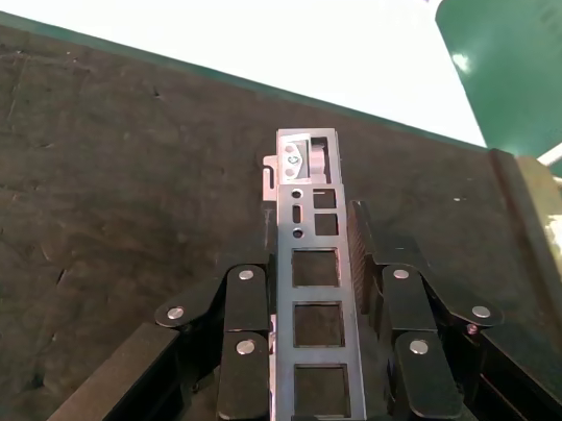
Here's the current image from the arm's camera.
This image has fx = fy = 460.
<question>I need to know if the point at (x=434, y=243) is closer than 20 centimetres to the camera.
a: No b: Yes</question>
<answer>a</answer>
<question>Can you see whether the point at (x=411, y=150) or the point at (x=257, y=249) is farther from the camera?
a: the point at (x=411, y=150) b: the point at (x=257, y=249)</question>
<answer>a</answer>
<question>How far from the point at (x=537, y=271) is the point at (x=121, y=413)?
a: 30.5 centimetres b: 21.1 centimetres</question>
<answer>a</answer>
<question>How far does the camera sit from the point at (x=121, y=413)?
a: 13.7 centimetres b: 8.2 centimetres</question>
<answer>b</answer>
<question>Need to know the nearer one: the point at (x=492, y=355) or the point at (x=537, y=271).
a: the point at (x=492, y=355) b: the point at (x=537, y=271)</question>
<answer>a</answer>
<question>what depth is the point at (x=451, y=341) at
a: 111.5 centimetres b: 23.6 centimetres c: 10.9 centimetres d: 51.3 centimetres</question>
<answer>c</answer>
